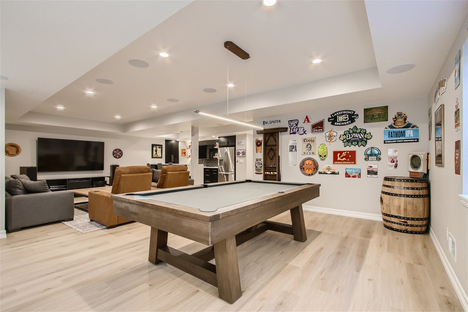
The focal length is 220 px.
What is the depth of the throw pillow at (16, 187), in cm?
356.4
